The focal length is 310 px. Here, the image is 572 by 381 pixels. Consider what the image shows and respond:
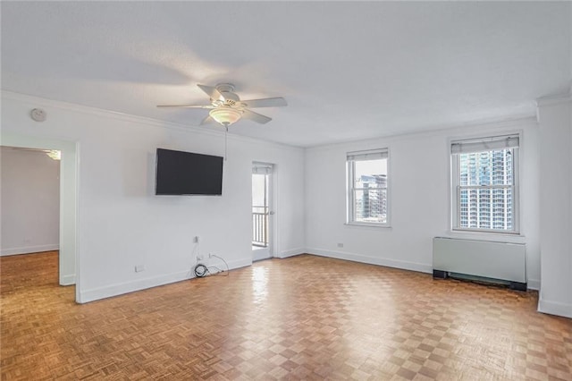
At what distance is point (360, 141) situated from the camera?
20.3 feet

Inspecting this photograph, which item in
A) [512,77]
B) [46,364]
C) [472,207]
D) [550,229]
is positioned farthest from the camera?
[472,207]

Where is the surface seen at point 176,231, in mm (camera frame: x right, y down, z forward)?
(-1688, 627, 4820)

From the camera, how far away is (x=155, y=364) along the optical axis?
8.00ft

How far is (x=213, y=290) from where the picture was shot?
14.3 ft

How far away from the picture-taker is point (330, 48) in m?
2.35

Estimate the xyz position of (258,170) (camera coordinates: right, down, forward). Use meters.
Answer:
(-0.56, -0.41, 6.41)

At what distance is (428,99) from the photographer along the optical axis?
11.8 feet

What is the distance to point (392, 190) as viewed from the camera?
580cm

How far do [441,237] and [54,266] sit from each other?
23.1 feet

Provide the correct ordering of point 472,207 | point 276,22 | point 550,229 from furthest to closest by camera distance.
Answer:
point 472,207, point 550,229, point 276,22

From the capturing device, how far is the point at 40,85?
3129 mm

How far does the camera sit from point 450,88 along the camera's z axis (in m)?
3.26

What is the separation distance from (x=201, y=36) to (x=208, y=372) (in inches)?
95.4

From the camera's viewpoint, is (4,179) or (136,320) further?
(4,179)

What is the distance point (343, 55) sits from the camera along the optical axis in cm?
245

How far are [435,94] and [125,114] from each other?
3.89 metres

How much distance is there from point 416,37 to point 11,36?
2816 mm

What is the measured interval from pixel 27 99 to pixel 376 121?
4.35m

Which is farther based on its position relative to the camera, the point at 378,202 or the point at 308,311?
the point at 378,202

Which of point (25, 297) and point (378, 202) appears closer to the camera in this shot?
point (25, 297)

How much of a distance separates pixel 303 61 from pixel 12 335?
3686 mm

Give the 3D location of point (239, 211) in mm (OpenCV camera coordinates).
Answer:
(-847, 386, 5750)
